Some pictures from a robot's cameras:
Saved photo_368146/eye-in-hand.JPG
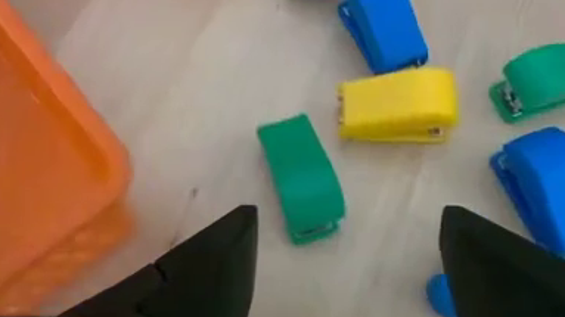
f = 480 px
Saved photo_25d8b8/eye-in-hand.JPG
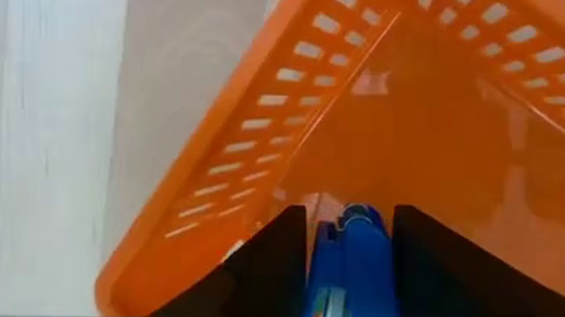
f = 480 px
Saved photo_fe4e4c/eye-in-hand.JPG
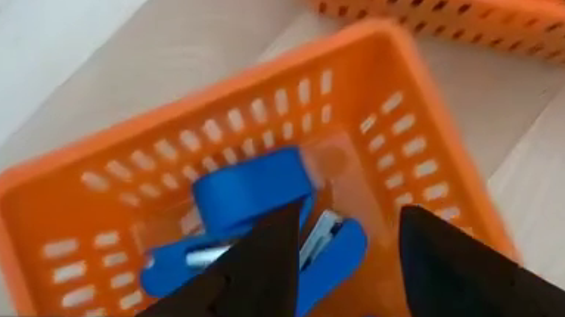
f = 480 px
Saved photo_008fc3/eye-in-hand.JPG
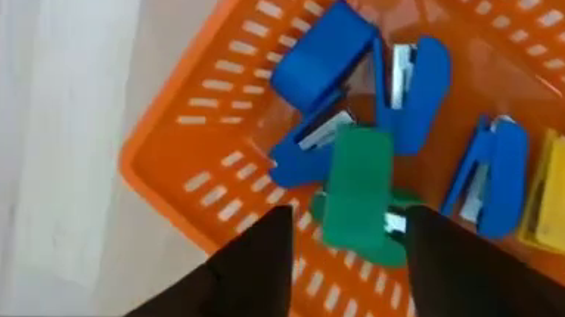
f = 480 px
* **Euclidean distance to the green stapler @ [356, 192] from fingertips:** 3 cm
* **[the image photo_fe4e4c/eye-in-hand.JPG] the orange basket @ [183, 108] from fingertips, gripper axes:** left: 4 cm, up: 2 cm and forward: 2 cm
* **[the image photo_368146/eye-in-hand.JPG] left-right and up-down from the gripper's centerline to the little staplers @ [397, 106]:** right: 2 cm and up: 1 cm
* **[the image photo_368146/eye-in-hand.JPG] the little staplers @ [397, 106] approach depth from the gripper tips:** 5 cm
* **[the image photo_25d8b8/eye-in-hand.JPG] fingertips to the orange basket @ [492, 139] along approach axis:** 4 cm
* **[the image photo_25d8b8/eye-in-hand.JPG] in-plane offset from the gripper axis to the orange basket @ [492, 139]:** right: 5 cm and up: 1 cm
